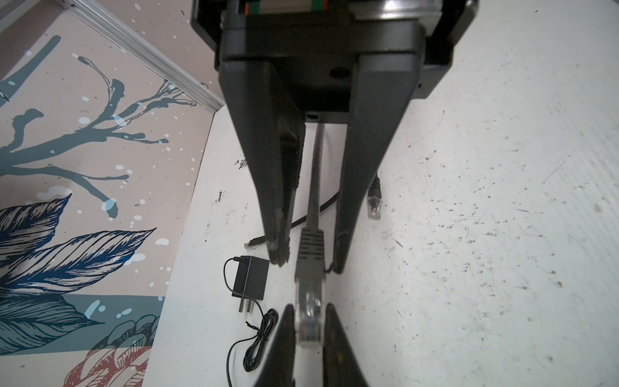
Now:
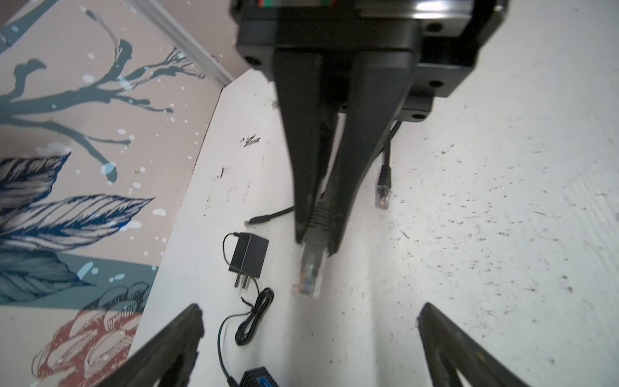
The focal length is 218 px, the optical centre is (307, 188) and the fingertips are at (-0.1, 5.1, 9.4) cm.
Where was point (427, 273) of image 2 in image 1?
[423, 280]
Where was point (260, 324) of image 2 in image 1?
[267, 347]
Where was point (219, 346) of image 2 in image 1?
[228, 373]
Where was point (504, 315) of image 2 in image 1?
[500, 316]
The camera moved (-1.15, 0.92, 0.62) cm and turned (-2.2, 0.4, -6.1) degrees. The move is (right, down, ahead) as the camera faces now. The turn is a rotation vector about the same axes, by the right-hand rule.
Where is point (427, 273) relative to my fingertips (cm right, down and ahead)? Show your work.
Same point in image 1: (423, 280)
Lens distortion: small
With the camera's turn undone = (423, 280) rotated by (2.2, -0.4, 6.1) degrees = (409, 281)
Shift in x = 409 - 427 = -18 px
Pixels from centre = 409 - 307 = 102 px
Depth = (focal length * move right - pixels from centre * move ahead) / shift = (218 * (-1.15) - 102 * 0.62) / (-18) = (-250.7 - 63.24) / (-18) = -313.94 / (-18) = 17.4 cm
Right of the camera ≈ 9.6 cm
Down from the camera ≈ 6.4 cm
From the fingertips = (right, down, depth) - fingertips = (9.6, 6.4, 17.4) - (-0.1, 5.1, 9.4) = (9.7, 1.3, 8.0) cm
If I closed now, would that point be between the fingertips? no
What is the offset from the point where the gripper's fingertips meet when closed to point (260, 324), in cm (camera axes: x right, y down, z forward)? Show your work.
Same point in image 1: (267, 347)
Lens distortion: small
With the camera's turn undone = (267, 347) rotated by (2.2, -0.4, 6.1) degrees = (251, 330)
Shift in x = 251 - 260 = -9 px, too small to triangulate
Depth ≈ 25.9 cm
Right of the camera ≈ -5.6 cm
Down from the camera ≈ 15.1 cm
From the fingertips = (right, down, depth) - fingertips = (-5.6, 15.1, 25.9) - (-0.1, 5.1, 9.4) = (-5.5, 10.0, 16.5) cm
If I closed now, would that point be between the fingertips? no
